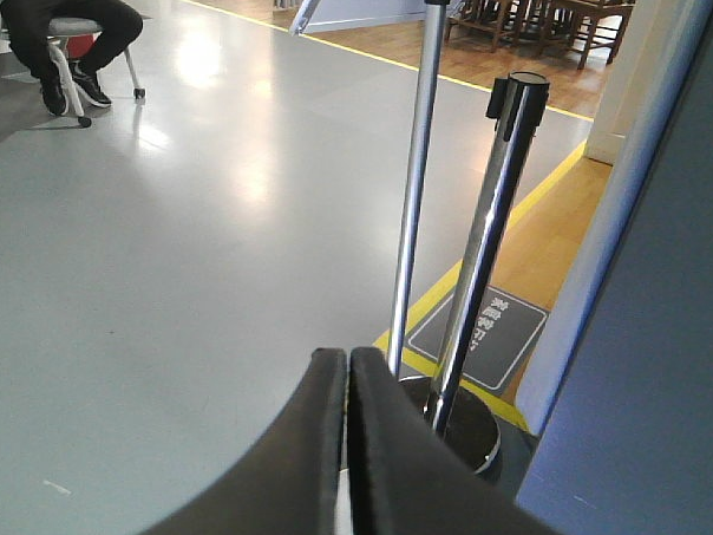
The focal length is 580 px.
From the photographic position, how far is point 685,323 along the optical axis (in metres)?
0.48

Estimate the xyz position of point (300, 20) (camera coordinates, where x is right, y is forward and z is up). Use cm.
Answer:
(-6.1, 63.1, 27.0)

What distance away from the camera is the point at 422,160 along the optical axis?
28.86 inches

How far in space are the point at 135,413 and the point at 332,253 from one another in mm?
762

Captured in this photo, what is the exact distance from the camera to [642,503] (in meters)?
0.57

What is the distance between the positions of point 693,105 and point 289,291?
4.284 ft

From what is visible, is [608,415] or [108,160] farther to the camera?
[108,160]

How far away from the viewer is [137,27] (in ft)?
8.54

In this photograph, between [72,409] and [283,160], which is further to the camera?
[283,160]

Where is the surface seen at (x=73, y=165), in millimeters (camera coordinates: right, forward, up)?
(-1107, 2289, 399)

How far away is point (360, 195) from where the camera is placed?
2148mm

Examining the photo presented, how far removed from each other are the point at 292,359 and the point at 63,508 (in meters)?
0.54

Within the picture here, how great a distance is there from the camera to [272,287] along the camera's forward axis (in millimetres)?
1649

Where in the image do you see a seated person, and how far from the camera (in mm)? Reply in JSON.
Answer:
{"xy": [105, 19], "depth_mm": 2563}

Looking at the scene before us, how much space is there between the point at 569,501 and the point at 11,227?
188.8cm

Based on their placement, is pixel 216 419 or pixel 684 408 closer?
pixel 684 408

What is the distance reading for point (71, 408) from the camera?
1277 millimetres

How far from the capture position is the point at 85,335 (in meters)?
1.48
